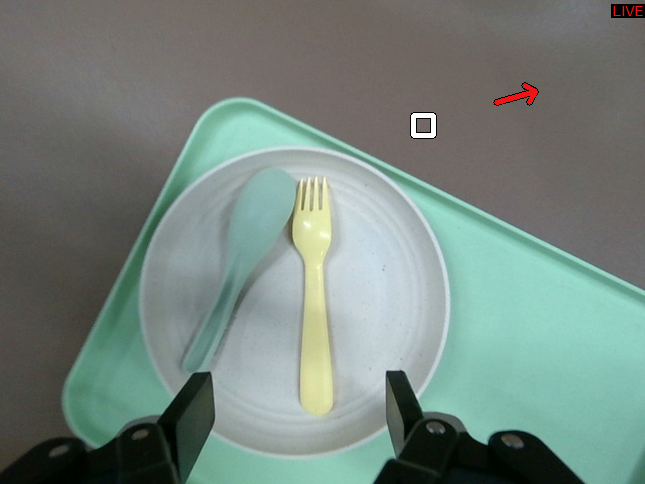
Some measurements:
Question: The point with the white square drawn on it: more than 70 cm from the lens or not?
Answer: No

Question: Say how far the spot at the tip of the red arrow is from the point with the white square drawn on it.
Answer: 8 cm

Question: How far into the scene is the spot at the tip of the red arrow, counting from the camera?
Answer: 27 cm

